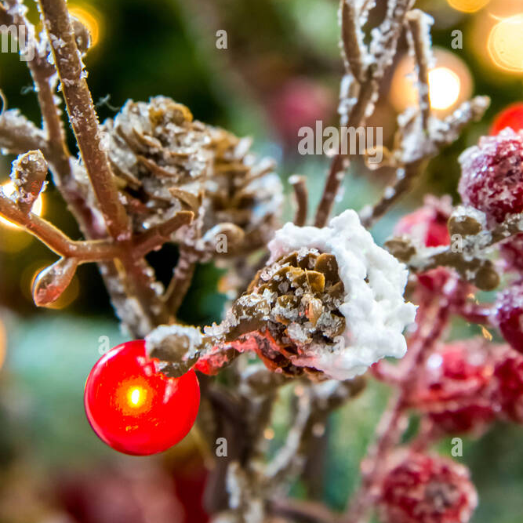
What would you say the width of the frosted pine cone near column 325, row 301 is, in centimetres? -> 2.7 centimetres
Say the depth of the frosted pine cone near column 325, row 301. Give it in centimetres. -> 12.7 centimetres
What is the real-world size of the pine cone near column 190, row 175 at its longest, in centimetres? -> 3.1 centimetres
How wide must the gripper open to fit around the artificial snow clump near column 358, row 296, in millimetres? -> 17 millimetres
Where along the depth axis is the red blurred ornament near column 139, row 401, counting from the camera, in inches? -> 5.5 inches
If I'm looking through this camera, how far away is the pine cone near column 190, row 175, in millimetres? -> 151 millimetres
